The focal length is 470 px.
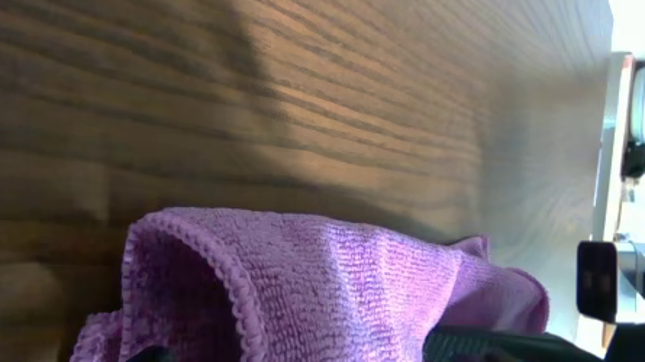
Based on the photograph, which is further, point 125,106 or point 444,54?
point 444,54

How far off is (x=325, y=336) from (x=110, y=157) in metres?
0.064

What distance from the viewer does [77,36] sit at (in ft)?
0.316

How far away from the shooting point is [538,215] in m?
0.463

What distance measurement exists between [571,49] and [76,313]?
563 mm

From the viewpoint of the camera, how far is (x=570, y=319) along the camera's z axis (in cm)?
72.8

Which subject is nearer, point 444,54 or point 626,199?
point 444,54

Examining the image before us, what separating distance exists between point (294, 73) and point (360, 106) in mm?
41

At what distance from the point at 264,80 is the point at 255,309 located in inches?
2.87

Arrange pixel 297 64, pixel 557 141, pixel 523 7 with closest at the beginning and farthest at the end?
pixel 297 64 < pixel 523 7 < pixel 557 141

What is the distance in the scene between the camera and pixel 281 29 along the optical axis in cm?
14.5

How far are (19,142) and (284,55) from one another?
0.264ft

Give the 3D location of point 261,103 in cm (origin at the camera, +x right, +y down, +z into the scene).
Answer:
(-1.8, -2.3, 14.0)

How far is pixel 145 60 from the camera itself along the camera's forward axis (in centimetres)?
10.9

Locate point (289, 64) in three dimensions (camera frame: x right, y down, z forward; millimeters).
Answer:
(-10, -36, 149)

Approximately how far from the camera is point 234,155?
0.133 meters

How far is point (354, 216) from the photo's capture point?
187mm

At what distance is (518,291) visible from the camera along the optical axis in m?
0.284

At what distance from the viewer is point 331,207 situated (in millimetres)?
174

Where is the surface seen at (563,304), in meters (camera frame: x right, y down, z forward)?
(0.338, 0.175, 0.652)

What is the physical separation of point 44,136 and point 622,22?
1031 millimetres

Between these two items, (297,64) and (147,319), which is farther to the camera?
(297,64)

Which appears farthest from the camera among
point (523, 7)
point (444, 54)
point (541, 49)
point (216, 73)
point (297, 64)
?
point (541, 49)
